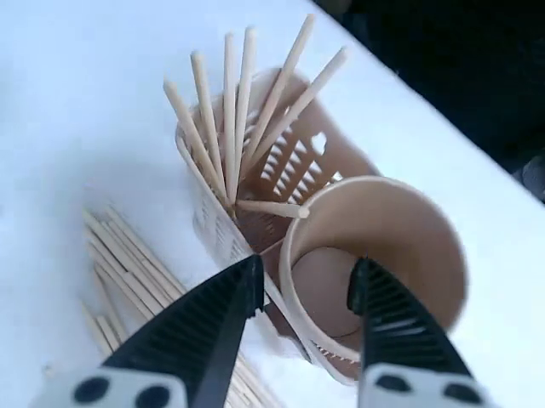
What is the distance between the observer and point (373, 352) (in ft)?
0.28

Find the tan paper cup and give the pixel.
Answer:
(400, 221)

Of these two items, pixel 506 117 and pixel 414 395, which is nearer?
pixel 414 395

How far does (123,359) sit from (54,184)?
0.904ft

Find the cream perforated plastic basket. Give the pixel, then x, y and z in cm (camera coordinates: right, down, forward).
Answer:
(294,166), at (1.0, -2.7, 26.8)

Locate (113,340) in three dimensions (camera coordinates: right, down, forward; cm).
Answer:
(-12.5, 10.2, 29.0)

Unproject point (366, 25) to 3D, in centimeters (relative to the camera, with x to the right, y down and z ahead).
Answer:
(14.7, -30.5, 65.7)

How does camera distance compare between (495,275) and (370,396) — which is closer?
(370,396)

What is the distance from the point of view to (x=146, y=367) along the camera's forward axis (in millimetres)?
82

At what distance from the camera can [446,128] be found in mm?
394

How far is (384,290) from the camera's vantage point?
0.11m

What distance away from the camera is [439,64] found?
587 millimetres

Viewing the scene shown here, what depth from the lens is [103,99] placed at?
33.6cm

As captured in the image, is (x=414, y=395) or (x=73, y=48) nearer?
(x=414, y=395)

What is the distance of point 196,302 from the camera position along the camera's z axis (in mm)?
107

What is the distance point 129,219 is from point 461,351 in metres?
0.31

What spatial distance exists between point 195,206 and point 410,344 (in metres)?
0.24

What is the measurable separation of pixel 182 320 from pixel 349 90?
0.33m

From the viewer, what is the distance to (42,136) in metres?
0.32
